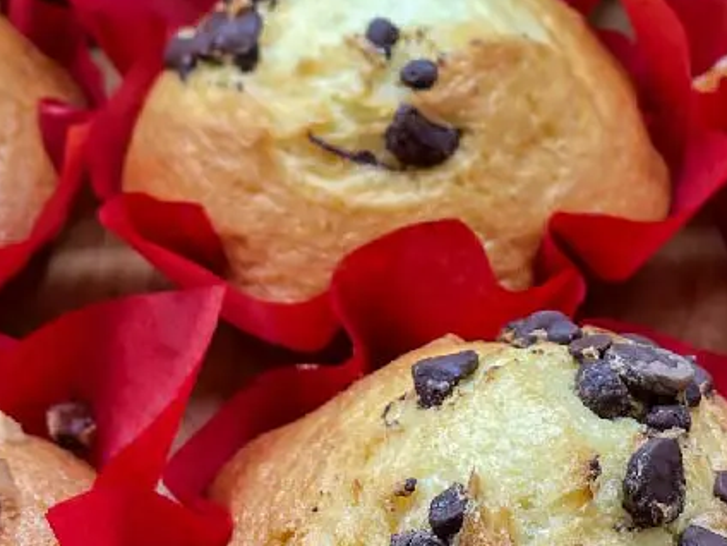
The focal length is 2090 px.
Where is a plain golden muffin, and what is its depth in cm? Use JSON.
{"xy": [388, 115], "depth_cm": 30.3}
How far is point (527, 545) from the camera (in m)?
0.231
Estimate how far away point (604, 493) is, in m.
0.234
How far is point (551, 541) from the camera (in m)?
0.232
